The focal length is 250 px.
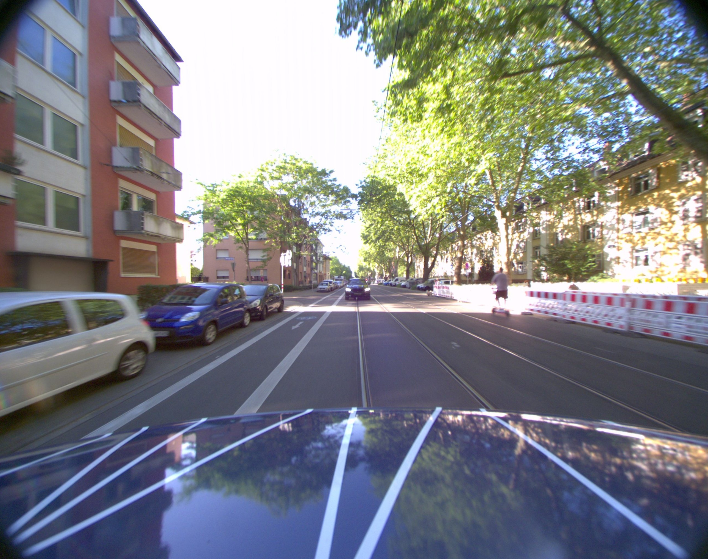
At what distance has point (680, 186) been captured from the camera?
17.1m

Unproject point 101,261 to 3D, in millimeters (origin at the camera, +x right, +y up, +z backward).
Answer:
(-10344, 751, -10298)

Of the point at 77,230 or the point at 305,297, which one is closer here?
the point at 77,230

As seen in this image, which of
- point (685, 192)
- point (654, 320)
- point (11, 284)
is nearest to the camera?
point (654, 320)

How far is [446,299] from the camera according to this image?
21.2m

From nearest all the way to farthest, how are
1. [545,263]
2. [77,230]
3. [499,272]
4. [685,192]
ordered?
[77,230], [685,192], [545,263], [499,272]

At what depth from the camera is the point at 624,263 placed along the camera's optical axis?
2064 centimetres

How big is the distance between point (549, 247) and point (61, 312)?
32.7 meters

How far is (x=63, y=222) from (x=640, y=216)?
3797 centimetres

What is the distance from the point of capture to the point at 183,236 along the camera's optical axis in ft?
44.1

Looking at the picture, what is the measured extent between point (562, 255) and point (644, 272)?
18.1 feet

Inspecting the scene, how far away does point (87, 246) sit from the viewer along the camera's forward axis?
9870mm

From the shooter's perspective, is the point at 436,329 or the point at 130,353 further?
the point at 436,329

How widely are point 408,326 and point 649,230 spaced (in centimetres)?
2348

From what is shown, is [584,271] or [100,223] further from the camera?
[584,271]

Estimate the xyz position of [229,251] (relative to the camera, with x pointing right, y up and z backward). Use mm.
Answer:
(-17484, 3953, -35199)

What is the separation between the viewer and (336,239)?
37.5 m

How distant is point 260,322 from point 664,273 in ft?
90.0

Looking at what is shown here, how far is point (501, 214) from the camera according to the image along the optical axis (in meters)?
18.1

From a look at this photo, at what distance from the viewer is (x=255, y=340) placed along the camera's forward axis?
745cm

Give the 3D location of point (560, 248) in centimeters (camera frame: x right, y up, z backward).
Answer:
(1900, 286, -2300)

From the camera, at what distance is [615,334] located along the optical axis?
22.9ft

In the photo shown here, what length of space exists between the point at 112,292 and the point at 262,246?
2511cm
